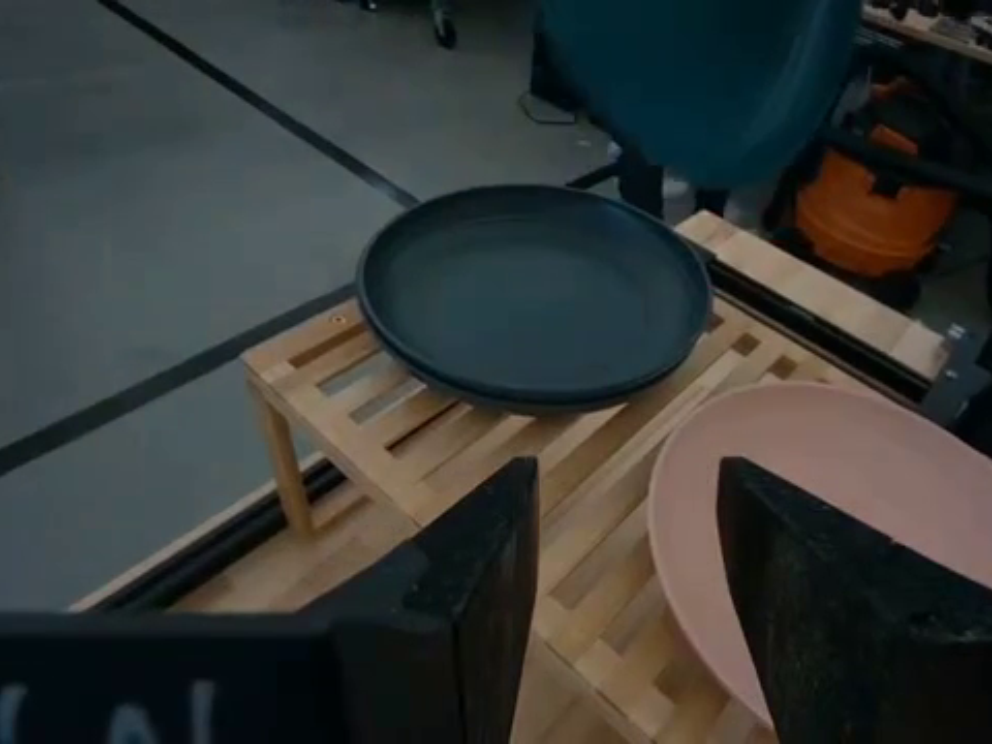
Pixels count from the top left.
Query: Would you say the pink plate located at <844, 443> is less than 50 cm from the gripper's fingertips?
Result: yes
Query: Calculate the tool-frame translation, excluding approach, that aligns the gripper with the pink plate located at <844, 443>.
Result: 12.4 cm right / 9.2 cm down
